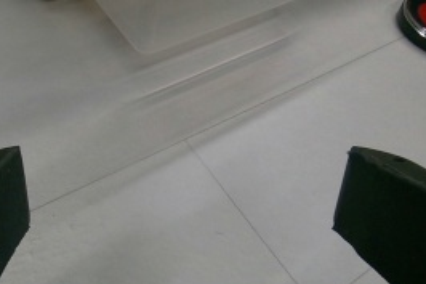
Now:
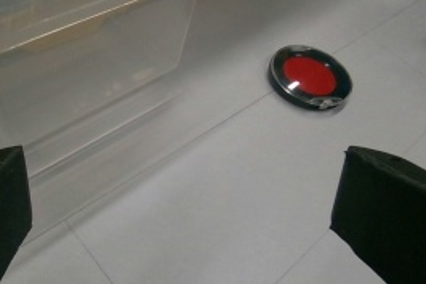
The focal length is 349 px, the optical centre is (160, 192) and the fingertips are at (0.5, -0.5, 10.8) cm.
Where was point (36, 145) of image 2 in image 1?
[153, 65]
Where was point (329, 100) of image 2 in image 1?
out of view
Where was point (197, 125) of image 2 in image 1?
[320, 63]
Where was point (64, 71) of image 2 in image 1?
out of view
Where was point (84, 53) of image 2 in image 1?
out of view
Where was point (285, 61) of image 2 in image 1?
[420, 6]
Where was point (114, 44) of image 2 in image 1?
out of view
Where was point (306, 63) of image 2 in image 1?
out of view
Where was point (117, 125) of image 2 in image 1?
[235, 55]
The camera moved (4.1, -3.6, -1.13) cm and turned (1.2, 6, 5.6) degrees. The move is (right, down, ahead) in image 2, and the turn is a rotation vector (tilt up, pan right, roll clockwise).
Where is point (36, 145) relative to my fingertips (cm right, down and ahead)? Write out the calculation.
Same point in image 1: (153, 65)
Lens distortion: small
With the camera's turn undone = (153, 65) rotated by (-1.2, -6, -5.6) degrees = (104, 75)
Shift in y = 75 - 145 = -70 px
Pixels from centre = 75 - 192 = -117 px
Depth = (focal length * move down - pixels from centre * move ahead) / shift = (349 * (-3.6) - (-117) * (-1.13)) / (-70) = (-1256.4 - 132.21) / (-70) = -1388.61 / (-70) = 19.8 cm
Right of the camera = (x - centre x) * depth / focal length = (36 - 160) * 19.8 / 349 = -7.0 cm
Down from the camera = (y - centre y) * depth / focal length = (145 - 192) * 19.8 / 349 = -2.7 cm
Offset = (right, down, depth) - fingertips = (-7.0, -2.7, 19.8) - (0.5, -0.5, 10.8) = (-7.5, -2.2, 9.0) cm
Between the fingers? no
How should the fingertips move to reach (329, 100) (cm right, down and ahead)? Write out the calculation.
Same point in image 1: out of view, so can't triangulate
Estimated depth: about 24.3 cm
Right of the camera = (x - centre x) * depth / focal length = (329 - 160) * 24.3 / 349 = 11.8 cm
Down from the camera = (y - centre y) * depth / focal length = (100 - 192) * 24.3 / 349 = -6.4 cm
Offset = (right, down, depth) - fingertips = (11.8, -6.4, 24.3) - (0.5, -0.5, 10.8) = (11.3, -5.9, 13.5) cm
Between the fingers? no
